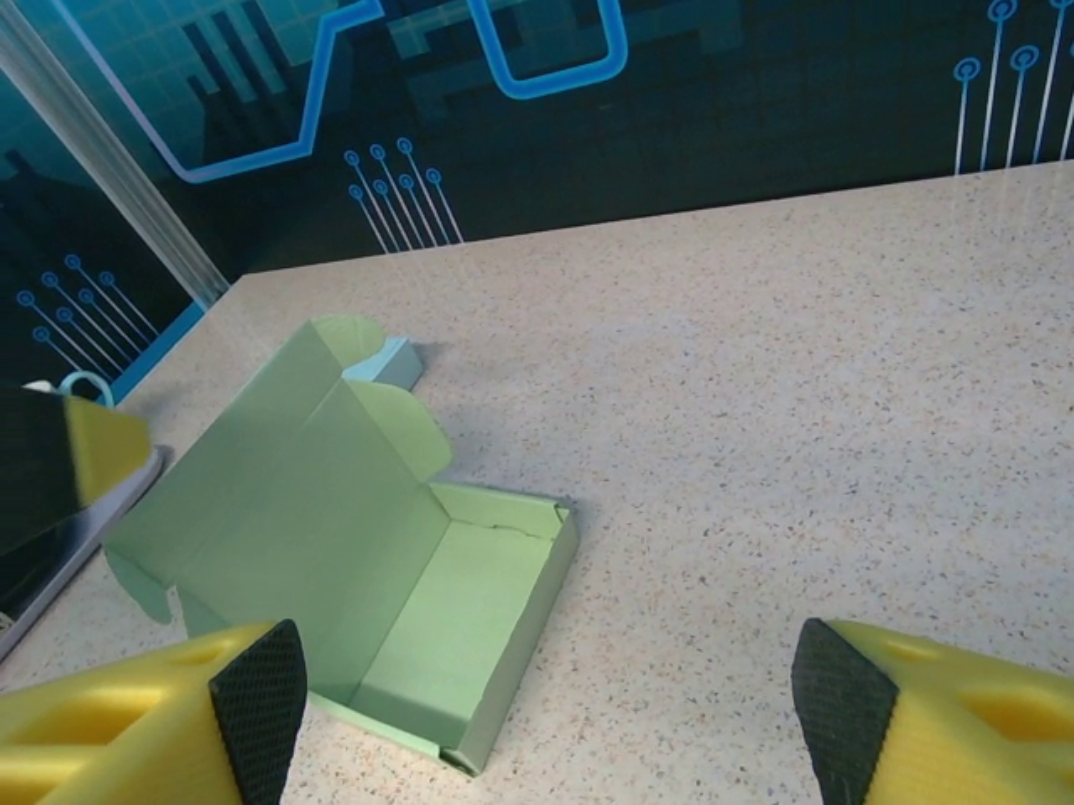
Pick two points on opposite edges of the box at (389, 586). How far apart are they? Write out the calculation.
Actual size: about 20.5 cm
Edges: (213, 424), (510, 698)
Size in the image = sqrt((510 - 213)^2 + (698 - 424)^2) = 404 px
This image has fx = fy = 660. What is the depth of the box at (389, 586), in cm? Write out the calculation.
Distance = focal length * actual size / size in the image = 660 * 20.5 / 404 = 33.5 cm
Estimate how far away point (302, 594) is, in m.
0.357
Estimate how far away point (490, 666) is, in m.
0.376
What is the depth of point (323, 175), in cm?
76.8
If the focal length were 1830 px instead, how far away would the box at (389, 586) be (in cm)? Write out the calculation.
Distance = focal length * actual size / size in the image = 1830 * 20.5 / 404 = 92.9 cm
